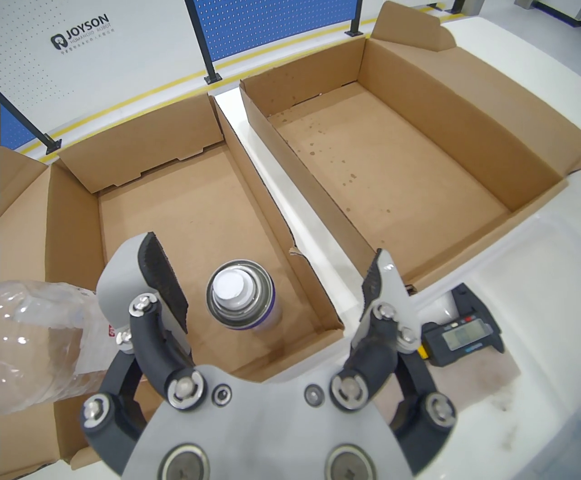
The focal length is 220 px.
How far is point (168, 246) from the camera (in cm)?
26.0
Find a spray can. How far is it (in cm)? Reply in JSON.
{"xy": [240, 295], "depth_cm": 11.5}
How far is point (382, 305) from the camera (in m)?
0.087
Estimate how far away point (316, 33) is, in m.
1.946
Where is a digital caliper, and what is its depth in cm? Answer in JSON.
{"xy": [459, 336], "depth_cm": 18.0}
